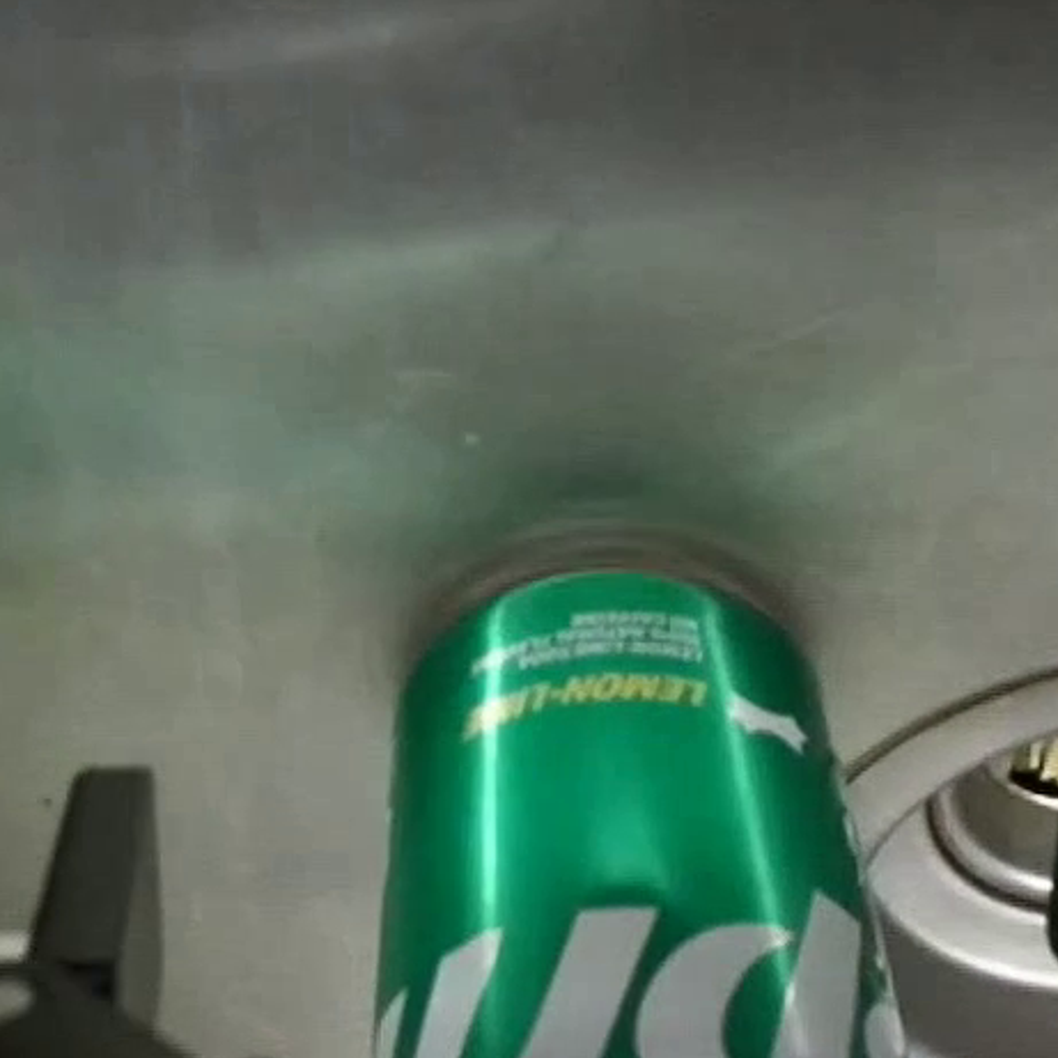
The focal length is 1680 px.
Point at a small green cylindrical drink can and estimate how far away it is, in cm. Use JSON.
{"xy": [636, 1010], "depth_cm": 16.0}
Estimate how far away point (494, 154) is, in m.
0.181
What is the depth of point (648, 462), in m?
0.204
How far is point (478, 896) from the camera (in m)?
0.180
